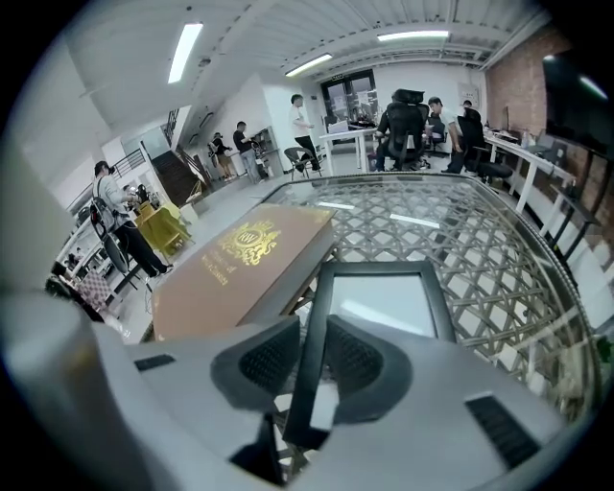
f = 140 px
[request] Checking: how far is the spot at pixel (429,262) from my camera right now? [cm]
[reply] about 14.0 centimetres
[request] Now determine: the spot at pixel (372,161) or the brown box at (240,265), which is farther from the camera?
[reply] the spot at pixel (372,161)
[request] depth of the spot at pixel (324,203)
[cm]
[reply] about 31.5 centimetres
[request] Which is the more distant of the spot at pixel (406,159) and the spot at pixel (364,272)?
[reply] the spot at pixel (406,159)
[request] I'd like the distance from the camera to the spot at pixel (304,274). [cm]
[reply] about 14.5 centimetres
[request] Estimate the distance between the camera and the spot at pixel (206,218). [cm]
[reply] about 252.1 centimetres
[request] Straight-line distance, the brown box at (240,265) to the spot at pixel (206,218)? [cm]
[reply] about 322.4 centimetres
